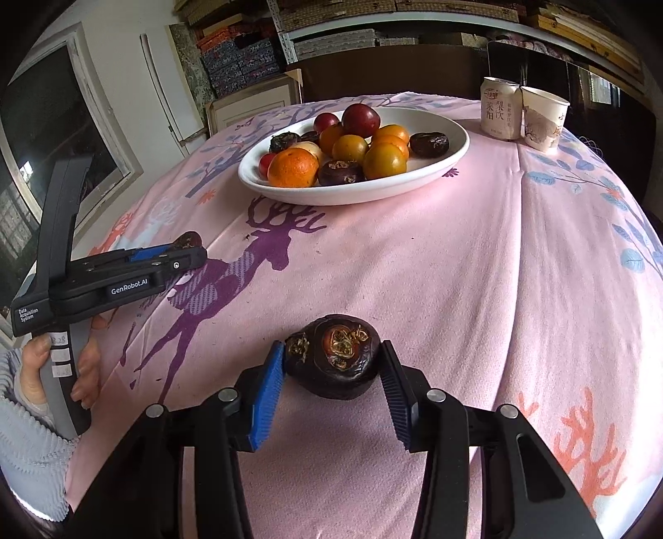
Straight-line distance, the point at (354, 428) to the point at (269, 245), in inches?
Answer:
The real-world distance between the point at (354, 428) and the point at (269, 245) is approximately 6.0in.
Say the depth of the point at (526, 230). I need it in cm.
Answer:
The point at (526, 230) appears at a camera distance of 15.2cm.
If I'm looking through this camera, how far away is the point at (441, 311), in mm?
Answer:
In this image, the depth of the point at (441, 311) is roughly 134mm.
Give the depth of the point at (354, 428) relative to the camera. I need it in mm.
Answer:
Seen from the camera, the point at (354, 428) lies at a depth of 104mm.
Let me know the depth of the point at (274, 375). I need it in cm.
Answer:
Measured from the camera, the point at (274, 375) is 9.9cm away.
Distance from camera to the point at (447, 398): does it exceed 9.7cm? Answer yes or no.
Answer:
No
